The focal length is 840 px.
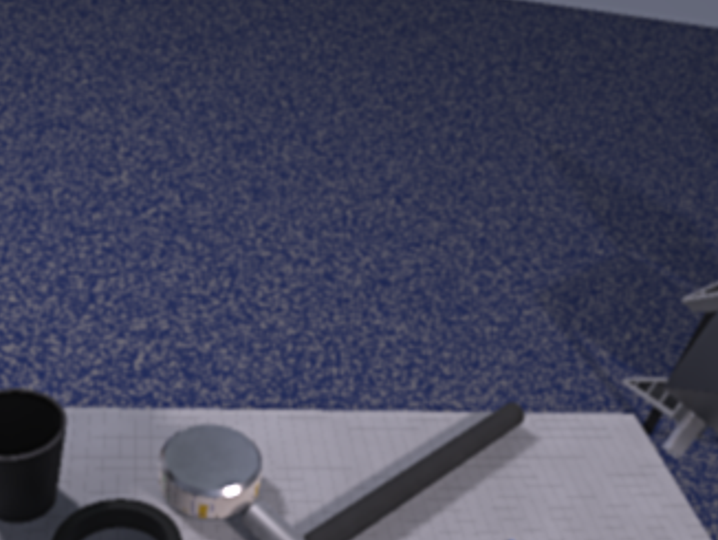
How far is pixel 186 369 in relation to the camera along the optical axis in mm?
1855

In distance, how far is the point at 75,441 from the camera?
0.711 meters

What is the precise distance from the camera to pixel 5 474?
0.585 m

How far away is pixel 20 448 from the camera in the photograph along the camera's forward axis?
2.154ft

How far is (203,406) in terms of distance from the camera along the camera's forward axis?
1761 mm

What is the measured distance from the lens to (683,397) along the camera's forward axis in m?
0.388
